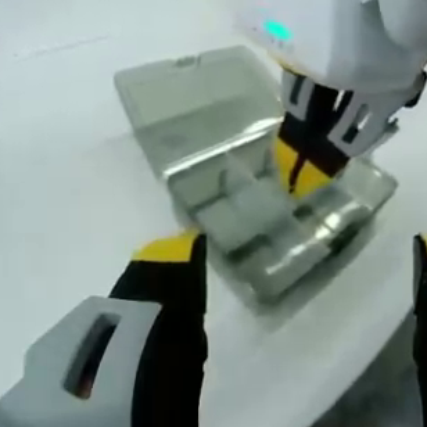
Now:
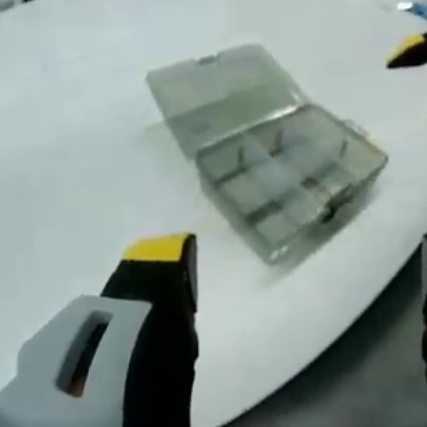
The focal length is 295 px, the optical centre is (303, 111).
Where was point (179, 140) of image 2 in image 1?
[149, 155]
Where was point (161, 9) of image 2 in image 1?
[141, 6]
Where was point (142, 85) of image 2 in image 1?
[111, 87]
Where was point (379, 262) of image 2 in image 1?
[384, 303]
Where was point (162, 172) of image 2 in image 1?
[129, 193]
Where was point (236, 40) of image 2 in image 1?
[219, 43]
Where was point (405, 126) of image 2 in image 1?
[404, 145]
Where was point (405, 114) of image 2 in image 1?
[403, 131]
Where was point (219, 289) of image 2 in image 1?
hidden
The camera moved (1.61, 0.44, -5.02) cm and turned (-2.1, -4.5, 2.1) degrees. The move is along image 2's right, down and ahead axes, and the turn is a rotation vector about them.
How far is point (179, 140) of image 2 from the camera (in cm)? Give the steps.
Same point in image 1: (149, 155)
Lens distortion: too large to triangulate
Depth by eye ≈ 27.4 cm
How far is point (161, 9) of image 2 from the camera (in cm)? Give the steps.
Same point in image 1: (141, 6)
Lens distortion: too large to triangulate
Depth by eye ≈ 65.8 cm
